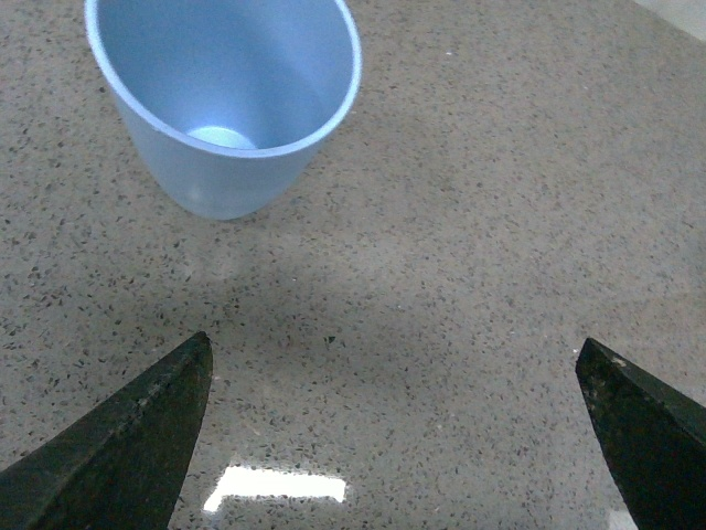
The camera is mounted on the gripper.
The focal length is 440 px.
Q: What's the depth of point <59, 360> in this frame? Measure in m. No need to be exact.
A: 0.18 m
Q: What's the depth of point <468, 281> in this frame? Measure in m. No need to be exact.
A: 0.26 m
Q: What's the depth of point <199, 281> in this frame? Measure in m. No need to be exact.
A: 0.21 m
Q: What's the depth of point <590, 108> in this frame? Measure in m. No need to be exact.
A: 0.34 m
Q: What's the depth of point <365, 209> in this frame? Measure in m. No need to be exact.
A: 0.25 m
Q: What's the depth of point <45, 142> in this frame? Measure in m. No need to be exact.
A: 0.20 m
